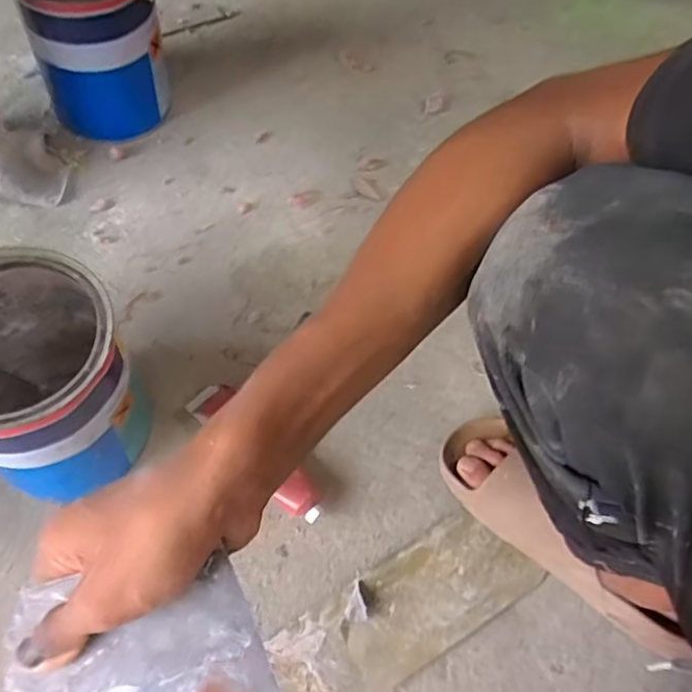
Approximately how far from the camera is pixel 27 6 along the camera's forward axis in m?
0.662

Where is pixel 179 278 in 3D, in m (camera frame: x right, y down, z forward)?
(-0.205, -0.083, 0.745)

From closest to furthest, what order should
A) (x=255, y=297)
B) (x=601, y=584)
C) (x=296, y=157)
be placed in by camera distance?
(x=601, y=584) → (x=255, y=297) → (x=296, y=157)

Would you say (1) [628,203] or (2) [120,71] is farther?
(2) [120,71]

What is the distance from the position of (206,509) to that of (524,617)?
18.42 inches

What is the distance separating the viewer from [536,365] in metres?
0.255

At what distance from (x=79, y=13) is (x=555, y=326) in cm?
67.8

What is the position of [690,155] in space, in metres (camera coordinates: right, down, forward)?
(0.136, -0.075, 0.258)

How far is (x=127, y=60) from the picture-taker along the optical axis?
2.454 ft

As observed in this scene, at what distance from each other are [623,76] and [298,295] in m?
0.493

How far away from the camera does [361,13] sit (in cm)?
99.1

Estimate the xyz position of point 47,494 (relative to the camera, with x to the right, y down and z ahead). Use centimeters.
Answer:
(-29.3, 14.6, 58.2)

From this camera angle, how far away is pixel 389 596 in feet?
1.947

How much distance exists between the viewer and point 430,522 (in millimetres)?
642

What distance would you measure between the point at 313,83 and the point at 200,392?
53.2 cm

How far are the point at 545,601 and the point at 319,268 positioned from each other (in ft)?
1.449

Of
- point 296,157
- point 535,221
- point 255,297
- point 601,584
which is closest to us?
point 535,221

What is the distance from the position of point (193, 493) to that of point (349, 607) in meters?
0.381

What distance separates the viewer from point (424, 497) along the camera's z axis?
25.77 inches

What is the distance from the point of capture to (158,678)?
25.8 centimetres

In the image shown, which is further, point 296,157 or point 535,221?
point 296,157

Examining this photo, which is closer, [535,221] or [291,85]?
[535,221]

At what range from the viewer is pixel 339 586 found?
599 mm
